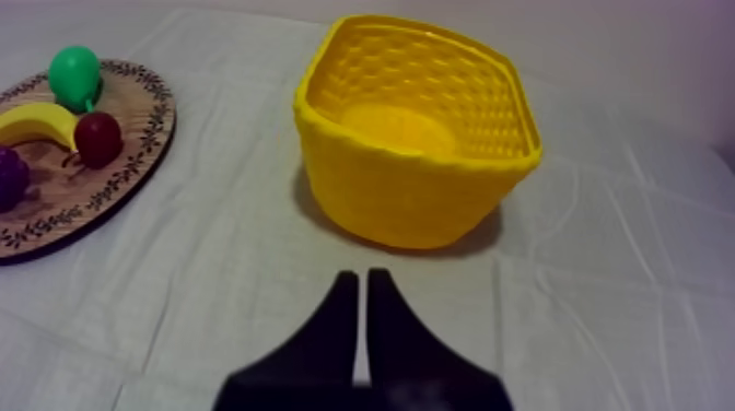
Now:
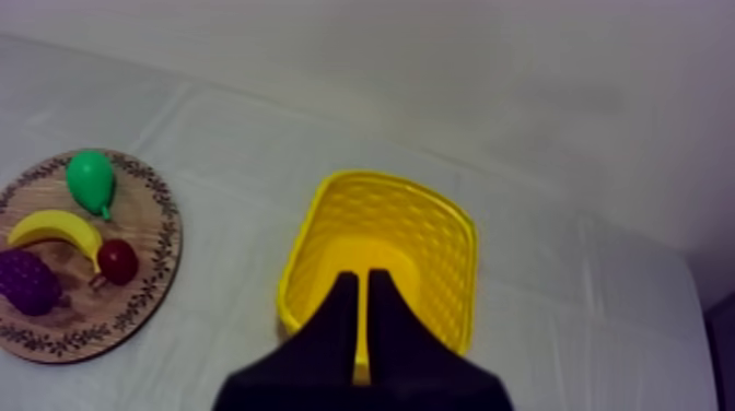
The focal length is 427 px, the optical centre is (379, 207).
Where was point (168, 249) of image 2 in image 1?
[160, 126]
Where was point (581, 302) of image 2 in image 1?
[631, 176]
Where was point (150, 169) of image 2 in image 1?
[141, 67]
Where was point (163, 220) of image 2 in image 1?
[155, 104]
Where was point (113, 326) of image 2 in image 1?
[86, 206]
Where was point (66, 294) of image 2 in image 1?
[35, 187]
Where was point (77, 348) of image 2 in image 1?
[39, 235]
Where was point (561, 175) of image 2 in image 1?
[579, 63]
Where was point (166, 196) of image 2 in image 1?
[159, 84]
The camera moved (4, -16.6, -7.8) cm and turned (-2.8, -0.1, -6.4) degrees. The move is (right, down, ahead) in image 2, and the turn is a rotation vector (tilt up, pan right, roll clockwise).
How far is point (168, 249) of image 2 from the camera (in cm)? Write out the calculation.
In image 1: (160, 126)
Lens distortion: too large to triangulate
Depth ≈ 44.1 cm
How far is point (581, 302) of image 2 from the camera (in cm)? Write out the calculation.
In image 1: (631, 176)
Lens distortion: too large to triangulate
Depth ≈ 56.2 cm
